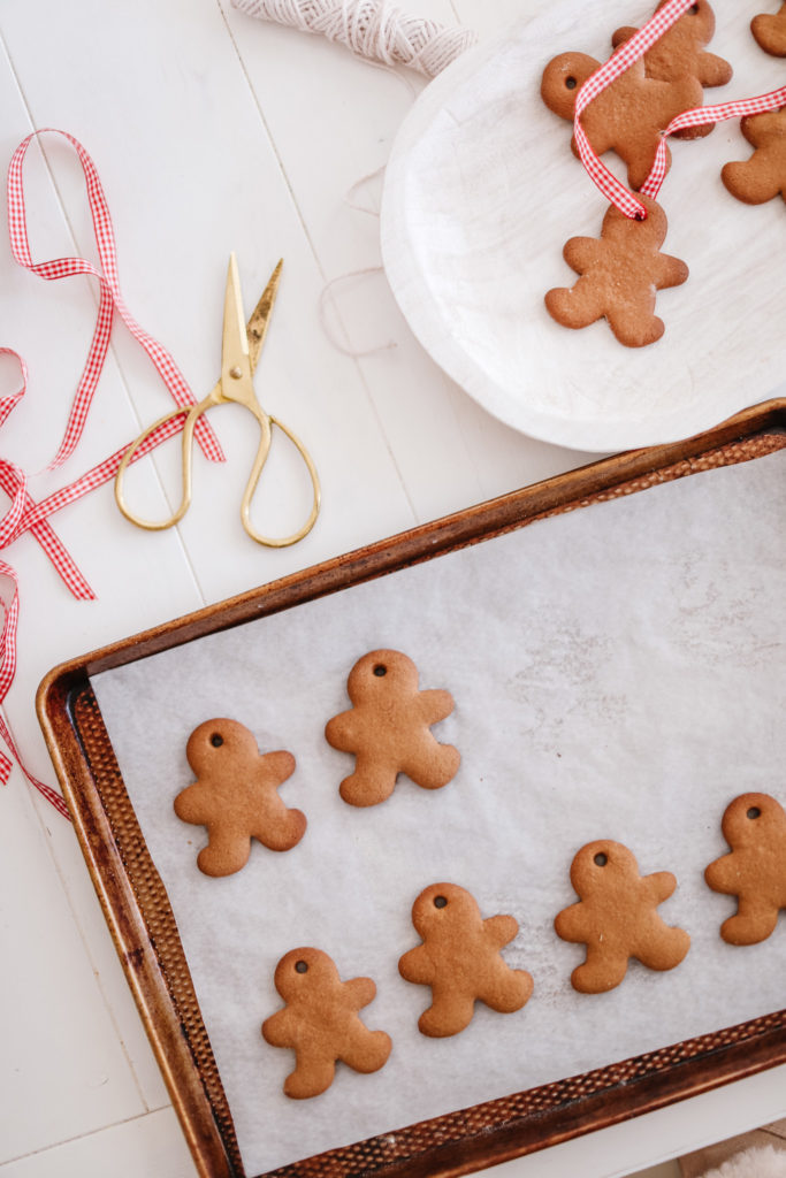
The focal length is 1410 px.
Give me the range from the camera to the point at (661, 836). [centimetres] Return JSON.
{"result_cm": 57.8}

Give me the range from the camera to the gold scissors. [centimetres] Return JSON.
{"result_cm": 59.1}

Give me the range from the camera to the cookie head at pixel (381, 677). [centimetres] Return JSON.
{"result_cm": 57.4}

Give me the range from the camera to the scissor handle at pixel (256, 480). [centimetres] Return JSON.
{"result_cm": 59.0}

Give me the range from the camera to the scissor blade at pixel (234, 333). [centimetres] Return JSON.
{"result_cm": 58.8}

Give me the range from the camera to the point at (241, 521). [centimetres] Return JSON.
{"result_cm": 59.4}

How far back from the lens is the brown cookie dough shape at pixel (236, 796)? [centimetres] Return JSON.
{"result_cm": 57.2}

